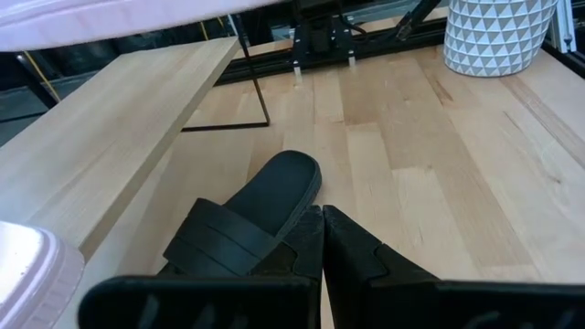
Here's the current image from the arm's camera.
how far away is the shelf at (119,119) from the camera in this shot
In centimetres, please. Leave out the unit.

28.8

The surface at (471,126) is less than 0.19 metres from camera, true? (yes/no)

No.

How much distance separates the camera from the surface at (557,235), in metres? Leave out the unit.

0.265

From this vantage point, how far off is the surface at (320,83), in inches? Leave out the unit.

21.6

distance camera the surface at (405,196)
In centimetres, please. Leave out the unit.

33.4

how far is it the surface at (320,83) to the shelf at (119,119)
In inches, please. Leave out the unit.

14.1

